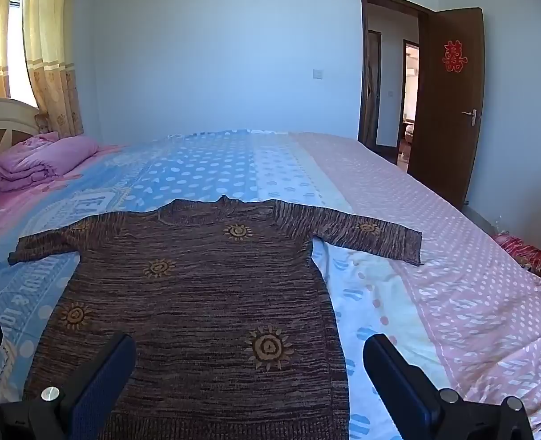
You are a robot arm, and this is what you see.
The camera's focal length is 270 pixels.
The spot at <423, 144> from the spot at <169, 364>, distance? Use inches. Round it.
121 in

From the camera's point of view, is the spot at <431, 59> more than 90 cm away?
yes

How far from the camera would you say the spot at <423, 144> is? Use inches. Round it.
101 in

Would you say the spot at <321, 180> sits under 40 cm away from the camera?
no

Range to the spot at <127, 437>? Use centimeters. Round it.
18 cm

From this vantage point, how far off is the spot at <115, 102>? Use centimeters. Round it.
211 cm

